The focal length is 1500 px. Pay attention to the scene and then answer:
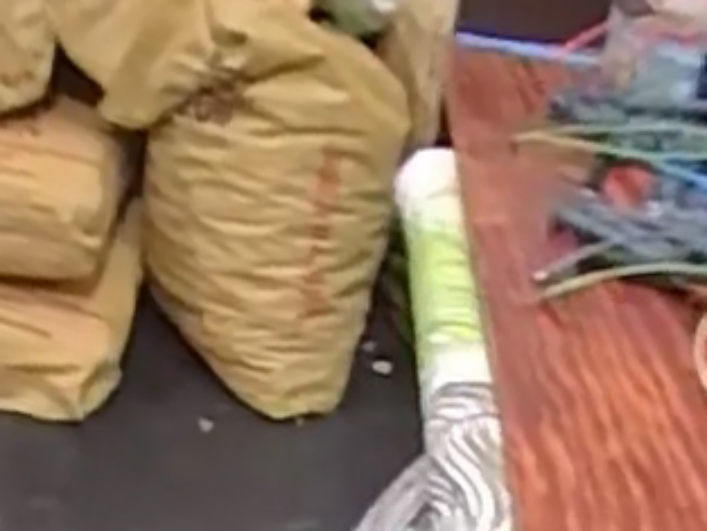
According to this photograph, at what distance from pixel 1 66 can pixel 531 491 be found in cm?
127.8

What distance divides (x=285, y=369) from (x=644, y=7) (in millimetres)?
895

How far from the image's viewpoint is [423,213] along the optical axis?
997 mm

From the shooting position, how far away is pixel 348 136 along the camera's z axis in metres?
1.867

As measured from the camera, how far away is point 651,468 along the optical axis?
2.390 feet

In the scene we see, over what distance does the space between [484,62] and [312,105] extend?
2.056 feet

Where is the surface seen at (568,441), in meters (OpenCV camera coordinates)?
(0.107, 0.088, 0.753)

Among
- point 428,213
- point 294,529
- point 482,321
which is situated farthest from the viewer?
point 294,529

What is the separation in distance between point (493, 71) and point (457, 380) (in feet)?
1.510

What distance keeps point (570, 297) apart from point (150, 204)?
3.541ft

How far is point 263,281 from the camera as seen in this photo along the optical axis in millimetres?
1897

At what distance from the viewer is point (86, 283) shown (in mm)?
1896

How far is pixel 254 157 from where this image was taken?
184.4cm

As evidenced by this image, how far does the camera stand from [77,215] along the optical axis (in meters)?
1.799

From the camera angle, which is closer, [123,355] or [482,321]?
[482,321]

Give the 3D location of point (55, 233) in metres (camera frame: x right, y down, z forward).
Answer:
(-0.356, -0.038, 1.781)

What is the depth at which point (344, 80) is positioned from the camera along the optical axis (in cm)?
183.8

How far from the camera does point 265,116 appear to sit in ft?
5.963

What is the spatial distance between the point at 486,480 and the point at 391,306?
136.7cm

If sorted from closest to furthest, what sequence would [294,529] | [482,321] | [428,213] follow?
[482,321]
[428,213]
[294,529]

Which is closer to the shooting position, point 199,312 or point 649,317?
point 649,317

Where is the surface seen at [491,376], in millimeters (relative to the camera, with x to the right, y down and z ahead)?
(75, 60, 817)

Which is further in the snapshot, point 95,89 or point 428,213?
point 95,89
